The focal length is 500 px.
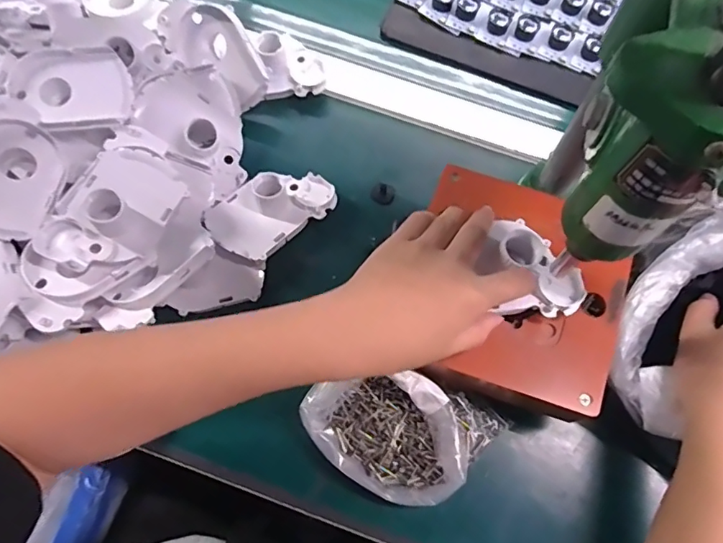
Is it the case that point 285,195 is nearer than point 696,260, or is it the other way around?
point 696,260

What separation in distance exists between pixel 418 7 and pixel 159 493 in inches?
22.41

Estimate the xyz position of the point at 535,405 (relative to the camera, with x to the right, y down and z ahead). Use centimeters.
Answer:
(13.4, 10.3, 37.2)

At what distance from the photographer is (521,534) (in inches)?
14.04

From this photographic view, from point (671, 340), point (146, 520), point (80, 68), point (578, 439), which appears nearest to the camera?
point (671, 340)

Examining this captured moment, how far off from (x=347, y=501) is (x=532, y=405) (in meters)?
0.16

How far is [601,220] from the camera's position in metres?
0.23

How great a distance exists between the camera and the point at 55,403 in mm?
265

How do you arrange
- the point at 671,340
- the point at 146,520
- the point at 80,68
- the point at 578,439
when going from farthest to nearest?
the point at 146,520, the point at 80,68, the point at 578,439, the point at 671,340

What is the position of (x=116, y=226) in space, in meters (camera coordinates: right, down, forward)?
(-0.177, -0.031, 0.383)

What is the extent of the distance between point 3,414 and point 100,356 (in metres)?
0.05

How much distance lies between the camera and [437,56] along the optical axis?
517 mm

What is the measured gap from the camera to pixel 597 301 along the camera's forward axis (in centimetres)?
34.8

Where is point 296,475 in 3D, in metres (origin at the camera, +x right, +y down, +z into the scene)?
(-0.047, 0.151, 0.362)

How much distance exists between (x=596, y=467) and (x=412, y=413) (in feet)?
0.51

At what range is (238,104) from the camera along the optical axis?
47.4cm

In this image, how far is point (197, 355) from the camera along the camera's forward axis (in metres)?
0.28

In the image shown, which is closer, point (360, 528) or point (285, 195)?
point (360, 528)

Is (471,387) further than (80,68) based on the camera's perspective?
No

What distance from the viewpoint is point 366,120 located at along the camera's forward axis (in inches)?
19.52

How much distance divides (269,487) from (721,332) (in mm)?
332

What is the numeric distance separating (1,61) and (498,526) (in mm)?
527

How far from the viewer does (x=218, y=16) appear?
456 millimetres
